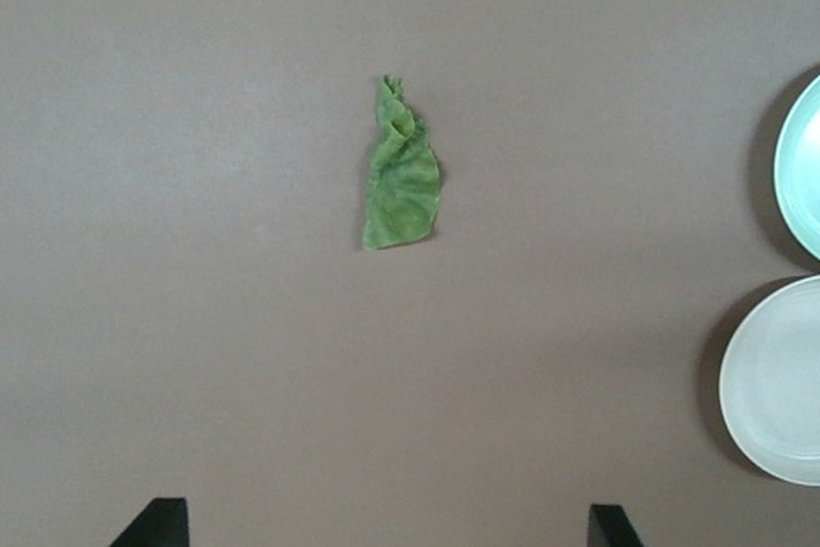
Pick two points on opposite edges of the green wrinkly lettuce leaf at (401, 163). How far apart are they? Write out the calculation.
Real span ≈ 5.8 cm
Edges: (370, 161), (437, 166)
Span in the image = sqrt((437 - 370)^2 + (166 - 161)^2) = 67 px
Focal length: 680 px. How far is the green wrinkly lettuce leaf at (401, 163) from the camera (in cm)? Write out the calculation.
Depth = focal length * real span / span in the image = 680 * 5.8 / 67 = 58.9 cm
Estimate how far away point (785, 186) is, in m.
0.59
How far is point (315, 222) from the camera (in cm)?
61.5
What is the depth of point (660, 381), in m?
0.63
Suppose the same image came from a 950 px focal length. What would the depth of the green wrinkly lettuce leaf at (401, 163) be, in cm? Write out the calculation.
Depth = focal length * real span / span in the image = 950 * 5.8 / 67 = 82.2 cm
